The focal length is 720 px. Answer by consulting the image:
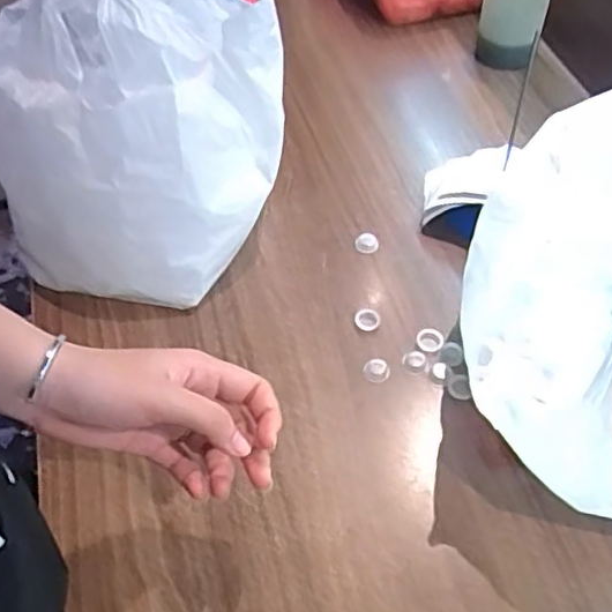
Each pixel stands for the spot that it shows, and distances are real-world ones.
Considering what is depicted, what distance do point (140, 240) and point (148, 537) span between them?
9.05 inches

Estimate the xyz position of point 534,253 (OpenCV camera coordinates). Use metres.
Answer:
(0.163, -0.038, 0.524)

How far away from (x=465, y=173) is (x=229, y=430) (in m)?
0.391

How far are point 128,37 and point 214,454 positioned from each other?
32.0 centimetres

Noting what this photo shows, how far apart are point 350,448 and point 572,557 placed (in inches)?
6.38

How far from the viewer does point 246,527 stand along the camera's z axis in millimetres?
494

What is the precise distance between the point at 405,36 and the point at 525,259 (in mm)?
427

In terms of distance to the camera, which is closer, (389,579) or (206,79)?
(389,579)

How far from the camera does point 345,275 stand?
0.637m

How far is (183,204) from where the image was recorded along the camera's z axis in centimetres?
56.0

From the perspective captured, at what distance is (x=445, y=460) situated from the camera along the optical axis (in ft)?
1.712

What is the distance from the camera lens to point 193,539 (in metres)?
0.489

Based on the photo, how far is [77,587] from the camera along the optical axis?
0.468 m

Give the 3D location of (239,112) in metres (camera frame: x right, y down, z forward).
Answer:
(-0.054, -0.156, 0.577)

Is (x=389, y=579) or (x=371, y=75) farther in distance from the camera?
(x=371, y=75)

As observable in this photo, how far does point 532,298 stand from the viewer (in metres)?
0.525

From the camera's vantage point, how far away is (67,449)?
53.2cm

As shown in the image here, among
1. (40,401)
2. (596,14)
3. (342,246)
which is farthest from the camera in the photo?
(596,14)

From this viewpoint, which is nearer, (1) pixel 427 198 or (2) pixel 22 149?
(2) pixel 22 149

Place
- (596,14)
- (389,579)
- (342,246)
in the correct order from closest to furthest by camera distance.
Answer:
(389,579), (342,246), (596,14)

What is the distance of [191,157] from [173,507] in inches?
10.16

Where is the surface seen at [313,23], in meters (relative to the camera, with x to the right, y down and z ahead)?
(0.008, -0.335, 0.853)

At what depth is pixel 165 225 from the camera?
567mm
